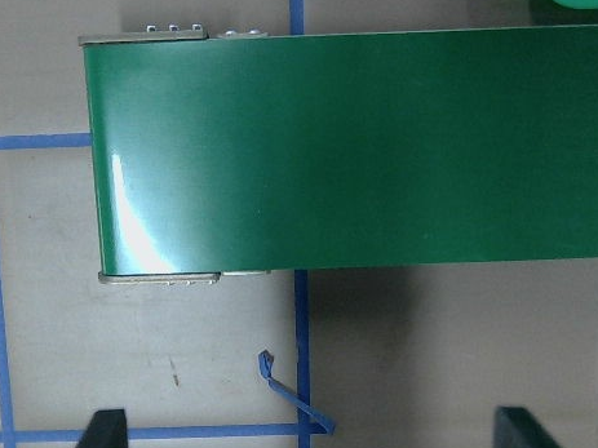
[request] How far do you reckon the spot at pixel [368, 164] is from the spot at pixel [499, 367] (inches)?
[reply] Estimated: 8.7 inches.
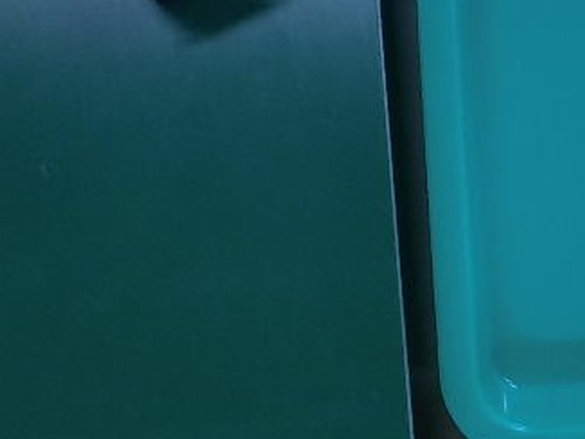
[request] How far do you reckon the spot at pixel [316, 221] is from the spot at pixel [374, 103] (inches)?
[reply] Estimated: 1.6 inches.
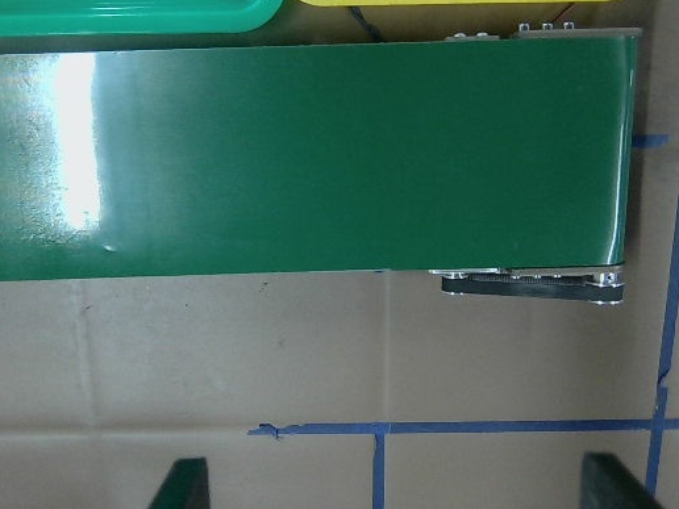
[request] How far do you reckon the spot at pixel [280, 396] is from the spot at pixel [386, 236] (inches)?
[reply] Estimated: 7.5 inches.
